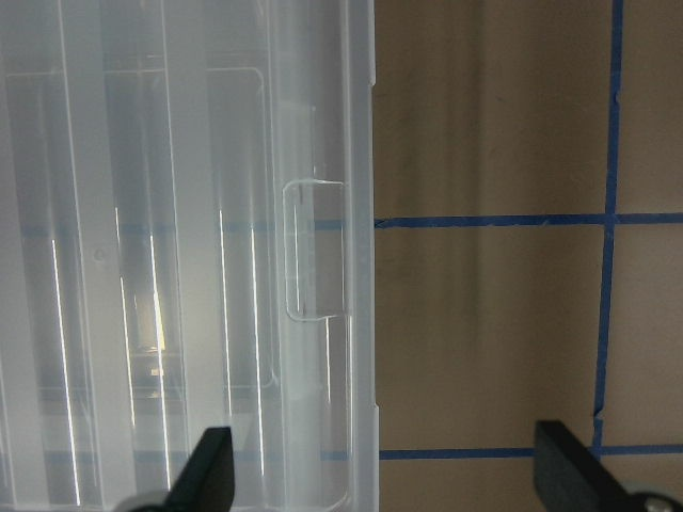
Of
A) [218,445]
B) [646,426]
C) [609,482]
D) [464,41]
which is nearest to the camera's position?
[609,482]

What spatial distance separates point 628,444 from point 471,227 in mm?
282

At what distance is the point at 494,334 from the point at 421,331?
0.241ft

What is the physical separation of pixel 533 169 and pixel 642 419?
11.14 inches

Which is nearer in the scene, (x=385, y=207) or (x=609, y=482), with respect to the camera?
(x=609, y=482)

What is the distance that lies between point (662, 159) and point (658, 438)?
285mm

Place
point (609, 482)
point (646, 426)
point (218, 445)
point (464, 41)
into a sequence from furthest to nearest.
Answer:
point (646, 426)
point (464, 41)
point (218, 445)
point (609, 482)

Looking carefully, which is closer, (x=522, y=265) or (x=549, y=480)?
(x=549, y=480)

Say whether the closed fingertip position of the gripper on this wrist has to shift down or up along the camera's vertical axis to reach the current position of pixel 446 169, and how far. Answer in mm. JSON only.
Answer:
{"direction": "up", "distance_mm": 140}

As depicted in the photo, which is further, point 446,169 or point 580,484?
point 446,169

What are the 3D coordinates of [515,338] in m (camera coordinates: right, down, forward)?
(0.172, 0.082, 0.495)

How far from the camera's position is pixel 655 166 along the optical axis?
470 millimetres

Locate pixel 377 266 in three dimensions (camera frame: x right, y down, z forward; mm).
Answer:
(33, 10, 485)

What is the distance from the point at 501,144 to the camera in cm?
46.8

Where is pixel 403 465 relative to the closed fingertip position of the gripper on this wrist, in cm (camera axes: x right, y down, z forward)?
(5.0, 15.9, 35.4)

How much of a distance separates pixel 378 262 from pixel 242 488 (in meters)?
0.237

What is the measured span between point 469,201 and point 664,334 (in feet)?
0.786

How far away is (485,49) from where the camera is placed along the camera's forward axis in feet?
1.497

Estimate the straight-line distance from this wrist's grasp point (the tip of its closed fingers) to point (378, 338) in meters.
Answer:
0.337

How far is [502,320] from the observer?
1.615 feet

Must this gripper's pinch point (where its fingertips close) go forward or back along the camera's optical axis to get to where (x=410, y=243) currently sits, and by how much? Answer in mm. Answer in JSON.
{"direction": "forward", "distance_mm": 322}

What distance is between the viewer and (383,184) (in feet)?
1.554

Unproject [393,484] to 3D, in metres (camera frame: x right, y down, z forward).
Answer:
(0.052, 0.238, 0.517)

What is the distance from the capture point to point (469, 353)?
1.631ft

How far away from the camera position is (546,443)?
135 mm

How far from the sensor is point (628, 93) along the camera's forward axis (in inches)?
18.15

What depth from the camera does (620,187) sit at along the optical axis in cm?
47.3
